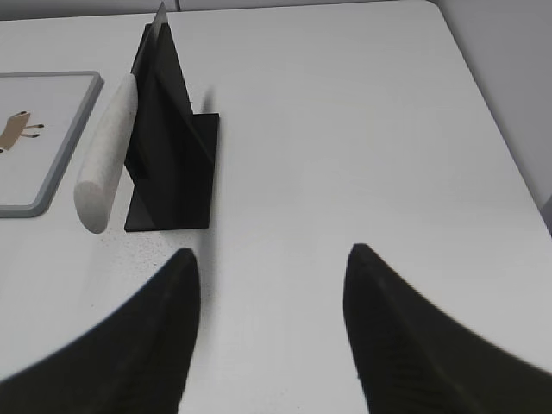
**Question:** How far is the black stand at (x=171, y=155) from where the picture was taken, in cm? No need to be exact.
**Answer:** 38 centimeters

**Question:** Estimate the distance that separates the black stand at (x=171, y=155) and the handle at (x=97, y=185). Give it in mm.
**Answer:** 144 millimeters

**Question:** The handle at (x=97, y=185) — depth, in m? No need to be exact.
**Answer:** 0.24 meters

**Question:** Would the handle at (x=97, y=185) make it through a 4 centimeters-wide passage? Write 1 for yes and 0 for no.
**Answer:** 1

